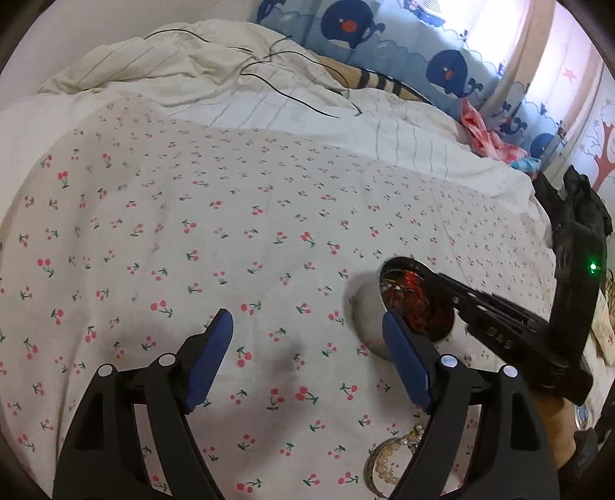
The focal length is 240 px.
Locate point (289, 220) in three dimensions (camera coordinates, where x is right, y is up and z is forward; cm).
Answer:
(-1.8, 3.3, 25.6)

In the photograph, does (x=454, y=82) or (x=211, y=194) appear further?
(x=454, y=82)

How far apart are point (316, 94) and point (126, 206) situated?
22.35 inches

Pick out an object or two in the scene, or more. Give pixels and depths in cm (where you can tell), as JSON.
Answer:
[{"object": "black cable", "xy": [292, 96]}, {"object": "round metal tin", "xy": [369, 311], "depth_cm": 20.0}, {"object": "pearl bracelet", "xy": [385, 456]}, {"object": "rumpled white striped duvet", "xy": [238, 89], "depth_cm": 49.5}]

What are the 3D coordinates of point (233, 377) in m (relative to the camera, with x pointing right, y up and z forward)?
(-0.055, -0.098, 0.158)

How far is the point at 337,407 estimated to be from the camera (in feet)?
0.522

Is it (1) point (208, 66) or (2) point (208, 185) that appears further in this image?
(1) point (208, 66)

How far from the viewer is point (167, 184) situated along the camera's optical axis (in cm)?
23.9

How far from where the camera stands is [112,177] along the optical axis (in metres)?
0.205

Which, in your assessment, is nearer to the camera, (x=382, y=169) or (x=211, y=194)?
(x=211, y=194)

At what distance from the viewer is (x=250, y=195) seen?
0.267 m

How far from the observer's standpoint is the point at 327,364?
0.181m

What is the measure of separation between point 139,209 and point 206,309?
146 millimetres

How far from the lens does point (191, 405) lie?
0.060 meters

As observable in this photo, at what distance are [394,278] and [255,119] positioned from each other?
1.307 ft

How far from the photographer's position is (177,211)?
0.214m

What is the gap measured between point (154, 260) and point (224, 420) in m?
0.148

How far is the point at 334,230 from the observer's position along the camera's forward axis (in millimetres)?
275
